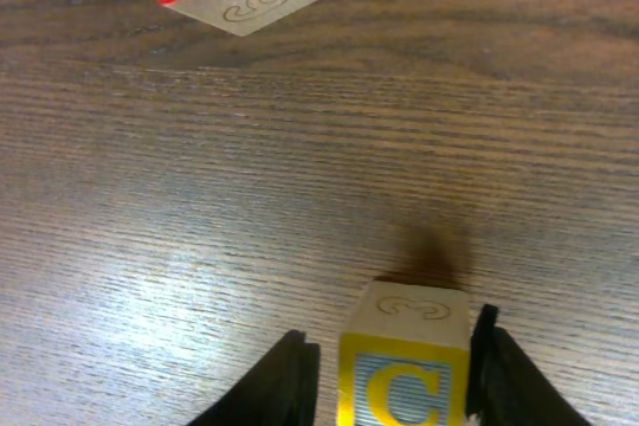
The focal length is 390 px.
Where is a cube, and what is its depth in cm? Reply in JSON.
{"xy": [406, 333], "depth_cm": 8.0}
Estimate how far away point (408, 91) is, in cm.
10.2
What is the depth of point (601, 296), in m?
0.10
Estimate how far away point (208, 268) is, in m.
0.13
